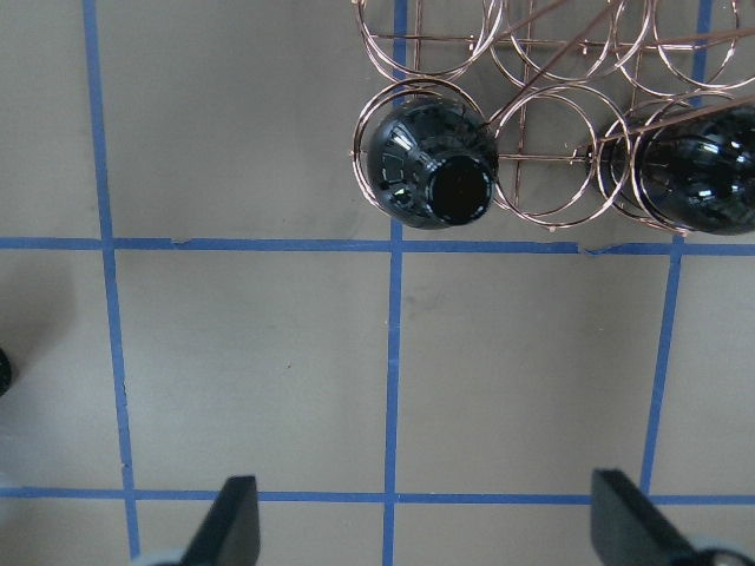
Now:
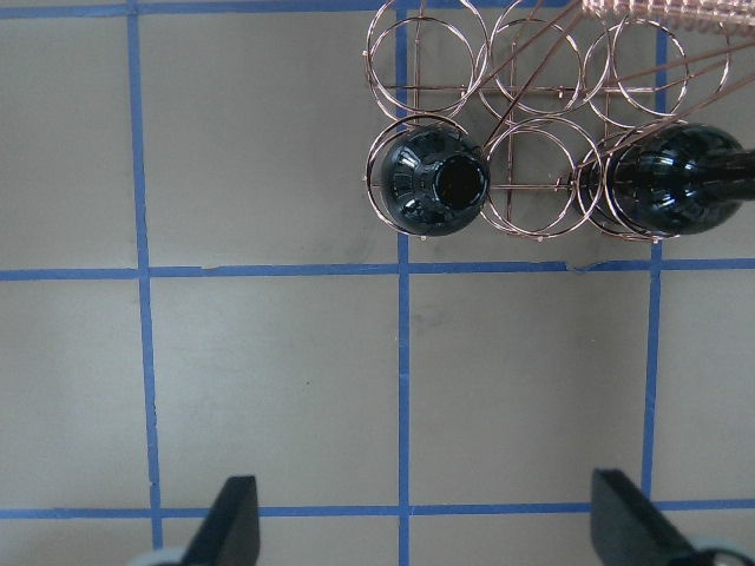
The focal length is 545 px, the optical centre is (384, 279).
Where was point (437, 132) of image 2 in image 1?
[437, 107]
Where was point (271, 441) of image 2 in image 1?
[250, 425]
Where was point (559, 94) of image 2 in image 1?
[583, 50]
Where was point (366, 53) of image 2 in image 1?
[356, 3]
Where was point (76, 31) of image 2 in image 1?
out of view
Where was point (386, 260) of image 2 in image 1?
[377, 236]
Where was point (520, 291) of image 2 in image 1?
[525, 275]
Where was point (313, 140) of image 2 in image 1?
[296, 97]
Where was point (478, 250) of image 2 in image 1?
[480, 228]
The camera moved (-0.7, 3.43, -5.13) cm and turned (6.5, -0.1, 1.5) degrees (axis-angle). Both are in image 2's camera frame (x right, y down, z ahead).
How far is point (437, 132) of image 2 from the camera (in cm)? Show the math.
Match in image 1: (437, 107)
Lens distortion: small
With the camera's turn undone = (437, 107) rotated by (-6.5, 0.1, -1.5) degrees = (433, 172)
Shift in y = 172 - 132 = 40 px
Pixels from centre = 172 - 279 = -107 px
Depth = (focal length * move down - pixels from centre * move ahead) / shift = (545 * 3.43 - (-107) * (-5.13)) / 40 = (1869.35 - 548.91) / 40 = 1320.44 / 40 = 33.0 cm
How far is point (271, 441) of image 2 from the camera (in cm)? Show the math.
Match in image 1: (250, 425)
Lens distortion: small
With the camera's turn undone = (250, 425) rotated by (-6.5, 0.1, -1.5) degrees = (251, 497)
Shift in y = 497 - 441 = 56 px
Pixels from centre = 497 - 279 = 218 px
Depth = (focal length * move down - pixels from centre * move ahead) / shift = (545 * 3.43 - 218 * (-5.13)) / 56 = (1869.35 - (-1118.34)) / 56 = 2987.69 / 56 = 53.4 cm
